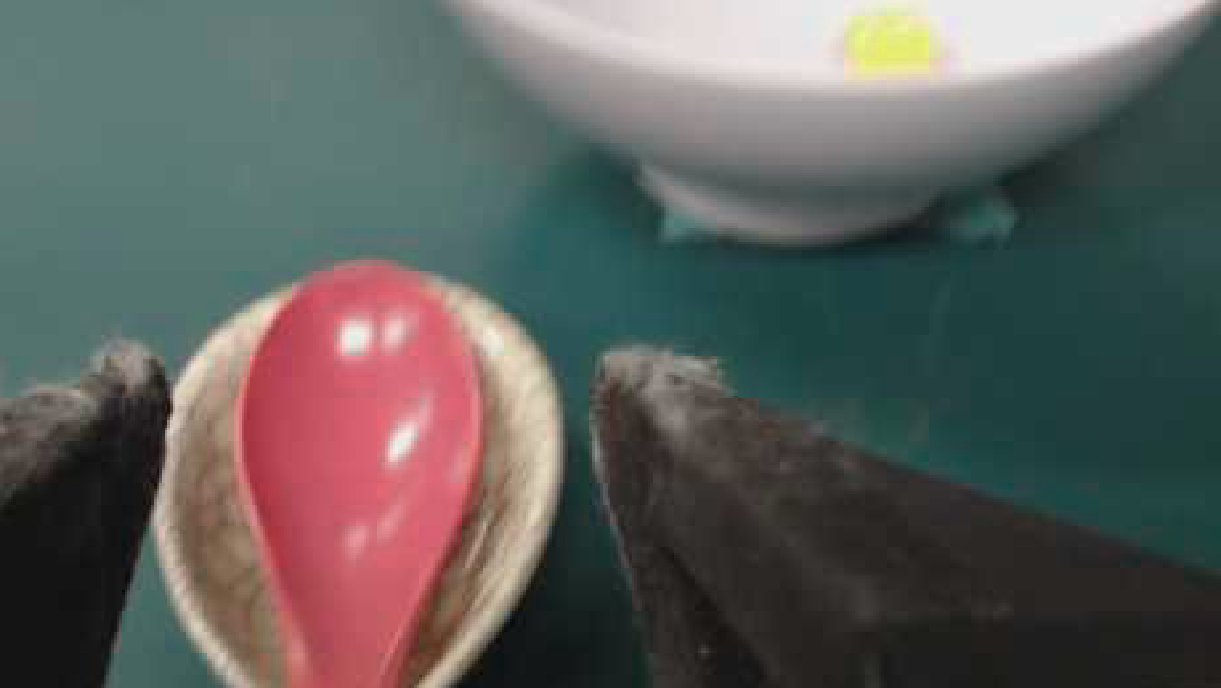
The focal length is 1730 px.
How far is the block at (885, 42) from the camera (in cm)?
32.7
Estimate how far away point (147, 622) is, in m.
0.278
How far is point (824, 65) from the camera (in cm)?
35.9
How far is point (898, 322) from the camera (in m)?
0.312
